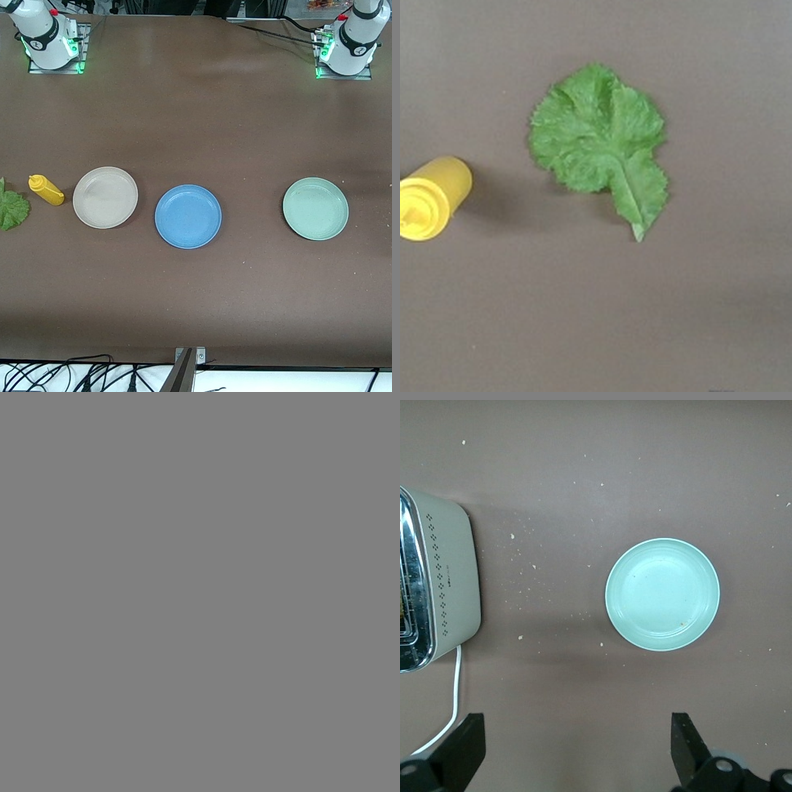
[request] The spot at <506, 177> — depth?
[reply] About 23 inches
[request] How far is the spot at <618, 146> away from the spot at <469, 277>?
[reply] About 8 inches
[request] Please determine how far apart the spot at <506, 177> and the spot at <522, 27> are.
[reply] About 6 inches
[request] Using depth, how far is the spot at <639, 376> from the spot at <634, 273>?
[reply] About 4 inches
[request] what is distance of the spot at <522, 27> to the camera
[reply] About 22 inches
[request] distance camera the spot at <618, 146>
[reply] About 22 inches
[request] Give me the depth of the spot at <469, 277>.
[reply] About 24 inches
[request] How far away does the spot at <639, 376> sit from the point where this was shot?
[reply] About 25 inches
